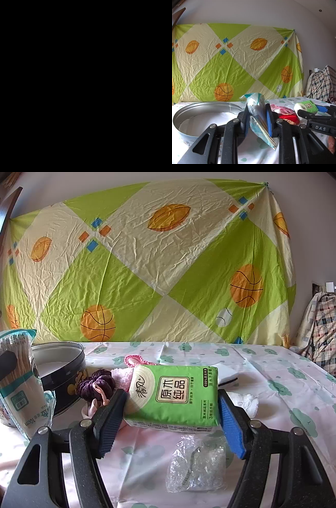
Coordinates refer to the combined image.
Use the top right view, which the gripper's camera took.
more distant: pixel (201,87) or the round metal tin at (203,107) ... Pixel (201,87)
pixel (258,24) depth estimate ... 577 mm
dist the red pouch at (289,119) to the round metal tin at (203,107) ... 373 mm
front-most of pixel (280,128), the red pouch at (289,119) ... Pixel (280,128)
pixel (210,70) z-depth ... 486 mm
pixel (201,74) distance from lens ... 470 mm
